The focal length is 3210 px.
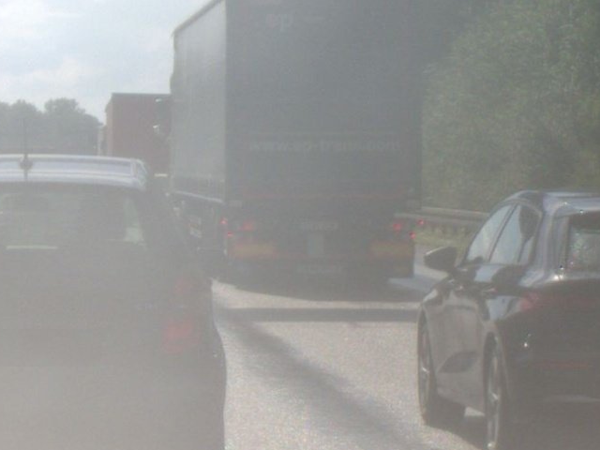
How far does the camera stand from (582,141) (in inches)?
2921

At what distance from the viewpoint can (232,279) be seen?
13572 mm

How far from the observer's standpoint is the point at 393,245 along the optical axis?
4180cm

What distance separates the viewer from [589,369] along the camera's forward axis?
15.9 meters
